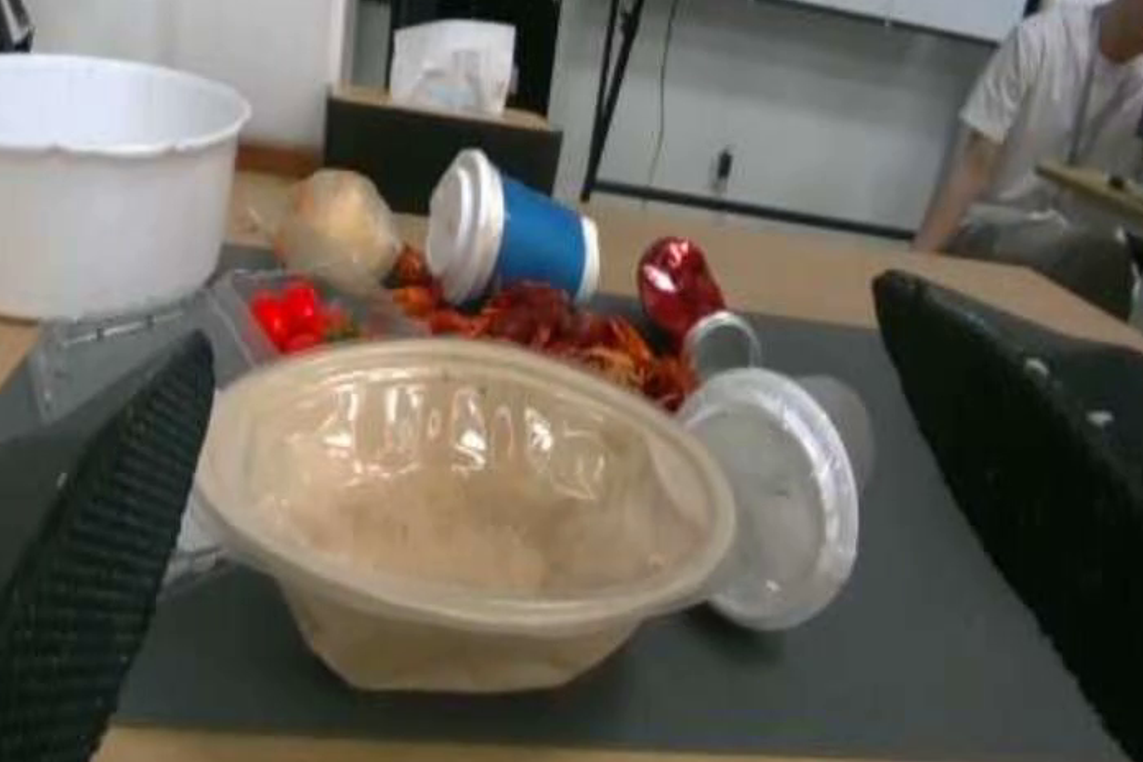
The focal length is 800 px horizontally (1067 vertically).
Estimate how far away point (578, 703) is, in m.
0.29
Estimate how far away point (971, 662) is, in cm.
34.2
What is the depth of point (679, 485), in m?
0.31
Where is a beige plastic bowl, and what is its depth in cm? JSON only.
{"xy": [472, 513], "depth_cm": 33.6}
